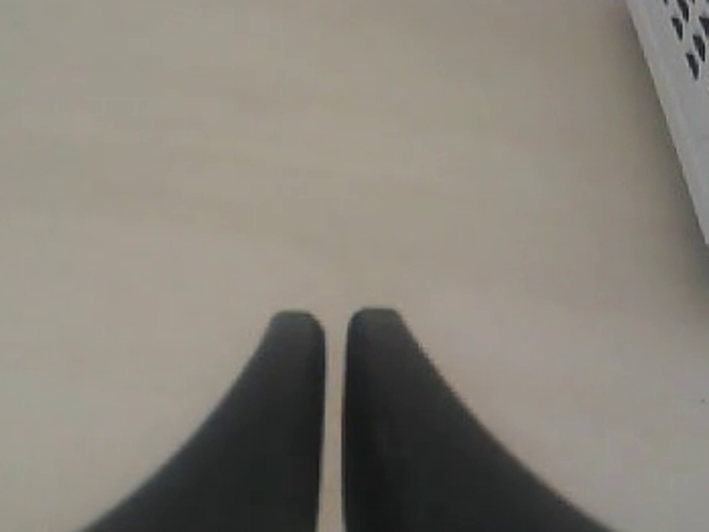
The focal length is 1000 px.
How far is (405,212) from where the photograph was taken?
466 mm

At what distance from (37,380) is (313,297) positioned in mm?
112

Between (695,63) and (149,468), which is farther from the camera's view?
(695,63)

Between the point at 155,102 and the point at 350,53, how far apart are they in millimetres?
125

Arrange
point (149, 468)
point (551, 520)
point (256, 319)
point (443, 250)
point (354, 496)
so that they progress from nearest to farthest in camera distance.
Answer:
point (551, 520) < point (354, 496) < point (149, 468) < point (256, 319) < point (443, 250)

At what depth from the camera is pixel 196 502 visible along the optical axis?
0.248 feet

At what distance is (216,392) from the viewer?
372 mm

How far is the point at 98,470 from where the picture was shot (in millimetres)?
342

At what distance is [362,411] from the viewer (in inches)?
3.75

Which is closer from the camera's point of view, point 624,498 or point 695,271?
point 624,498

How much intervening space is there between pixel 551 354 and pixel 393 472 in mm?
332

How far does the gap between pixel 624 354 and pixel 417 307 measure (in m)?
0.084

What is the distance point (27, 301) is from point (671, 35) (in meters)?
0.355

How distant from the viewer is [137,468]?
34.4cm

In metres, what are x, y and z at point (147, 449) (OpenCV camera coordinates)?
(-0.071, 0.062, 0.350)

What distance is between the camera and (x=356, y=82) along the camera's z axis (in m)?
0.553

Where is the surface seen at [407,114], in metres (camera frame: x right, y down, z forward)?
(0.029, -0.081, 0.533)

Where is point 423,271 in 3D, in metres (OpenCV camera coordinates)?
(0.030, 0.002, 0.436)

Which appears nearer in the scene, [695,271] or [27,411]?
[27,411]

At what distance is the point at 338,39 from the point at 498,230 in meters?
0.188

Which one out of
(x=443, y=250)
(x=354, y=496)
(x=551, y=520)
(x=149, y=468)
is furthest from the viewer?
(x=443, y=250)

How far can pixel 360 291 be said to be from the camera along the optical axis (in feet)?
1.384

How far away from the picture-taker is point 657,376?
403 mm
